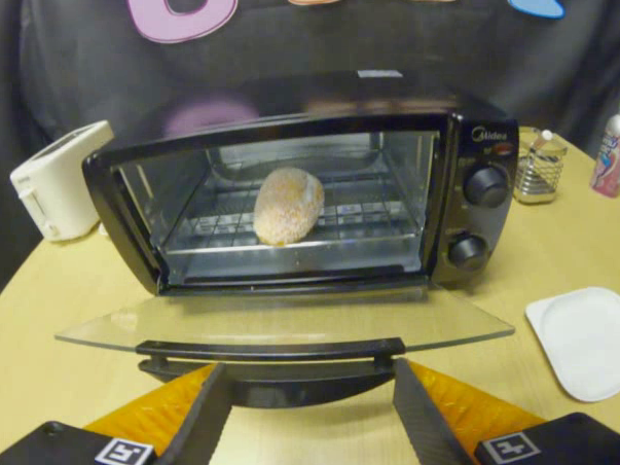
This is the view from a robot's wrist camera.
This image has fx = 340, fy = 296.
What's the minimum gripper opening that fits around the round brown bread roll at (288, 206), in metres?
about 0.060 m
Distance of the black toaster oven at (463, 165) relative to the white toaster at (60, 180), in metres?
about 0.547 m
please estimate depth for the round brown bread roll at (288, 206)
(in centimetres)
about 30.0 cm
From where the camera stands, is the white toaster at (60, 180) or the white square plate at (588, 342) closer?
the white square plate
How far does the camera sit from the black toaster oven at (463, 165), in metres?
about 0.228 m
